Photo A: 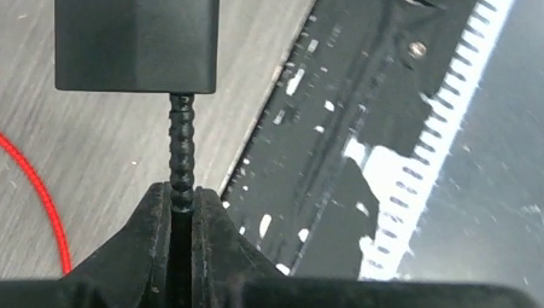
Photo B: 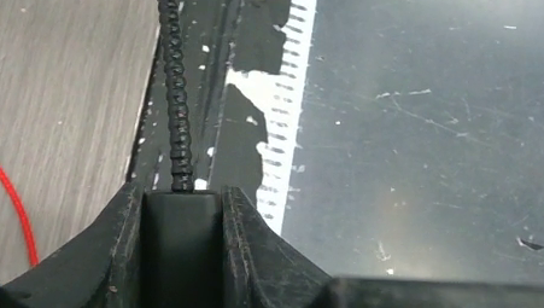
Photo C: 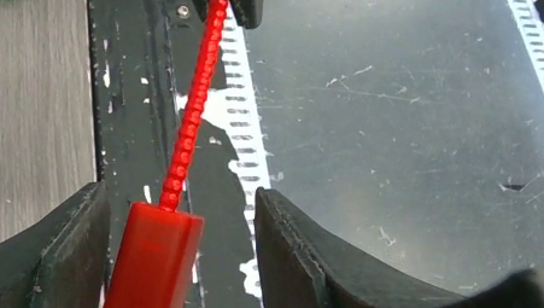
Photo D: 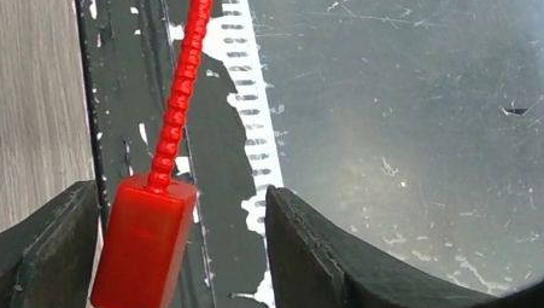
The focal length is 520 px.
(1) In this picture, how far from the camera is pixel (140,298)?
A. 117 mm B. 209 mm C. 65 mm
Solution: A. 117 mm
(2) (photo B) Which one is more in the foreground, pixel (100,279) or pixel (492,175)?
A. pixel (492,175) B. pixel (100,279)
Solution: B. pixel (100,279)
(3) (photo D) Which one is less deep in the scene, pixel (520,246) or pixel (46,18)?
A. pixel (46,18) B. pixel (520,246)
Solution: A. pixel (46,18)
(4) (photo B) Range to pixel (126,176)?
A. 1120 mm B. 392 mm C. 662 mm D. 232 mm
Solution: B. 392 mm
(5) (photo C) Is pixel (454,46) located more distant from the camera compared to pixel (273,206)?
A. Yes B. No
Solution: A. Yes
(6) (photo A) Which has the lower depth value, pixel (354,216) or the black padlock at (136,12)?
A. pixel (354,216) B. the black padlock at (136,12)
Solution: B. the black padlock at (136,12)
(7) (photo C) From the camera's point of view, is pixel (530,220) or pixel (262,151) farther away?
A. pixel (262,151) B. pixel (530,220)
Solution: B. pixel (530,220)
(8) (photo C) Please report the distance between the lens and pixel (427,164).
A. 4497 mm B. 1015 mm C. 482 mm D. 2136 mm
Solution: C. 482 mm
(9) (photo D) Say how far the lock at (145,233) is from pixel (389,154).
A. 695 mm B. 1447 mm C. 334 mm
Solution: C. 334 mm
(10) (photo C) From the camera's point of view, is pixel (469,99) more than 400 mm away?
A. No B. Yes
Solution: B. Yes
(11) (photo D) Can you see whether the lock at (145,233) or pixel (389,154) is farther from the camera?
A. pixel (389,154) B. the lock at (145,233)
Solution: A. pixel (389,154)
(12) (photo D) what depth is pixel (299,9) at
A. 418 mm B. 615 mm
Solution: A. 418 mm
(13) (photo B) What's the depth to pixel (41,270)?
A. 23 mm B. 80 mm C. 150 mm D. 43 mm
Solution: B. 80 mm
